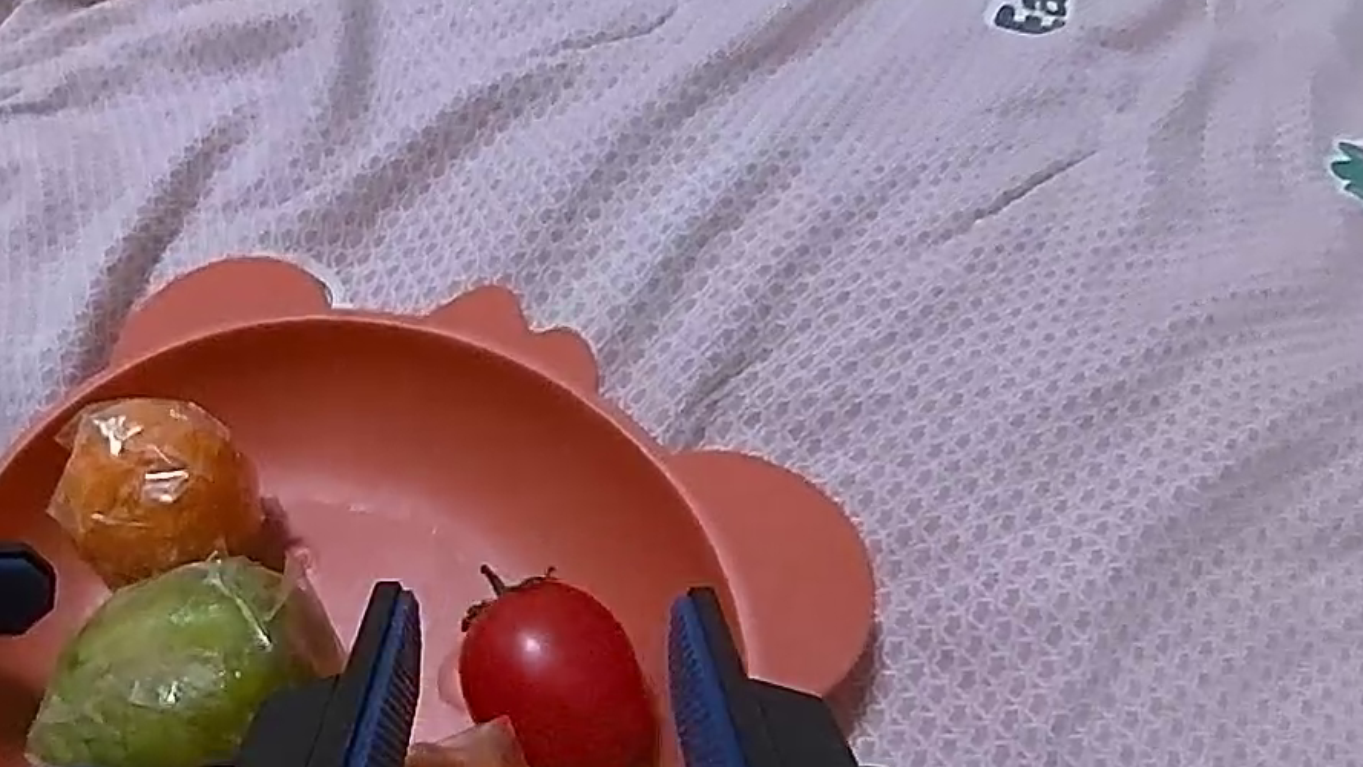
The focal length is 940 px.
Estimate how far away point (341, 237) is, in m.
0.214
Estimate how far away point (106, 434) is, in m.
0.163
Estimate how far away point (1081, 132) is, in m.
0.212
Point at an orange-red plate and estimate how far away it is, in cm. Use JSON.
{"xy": [400, 402], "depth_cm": 17.7}
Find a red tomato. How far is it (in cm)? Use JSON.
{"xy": [561, 678], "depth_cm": 13.4}
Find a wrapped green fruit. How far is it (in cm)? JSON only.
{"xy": [170, 671], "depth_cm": 12.8}
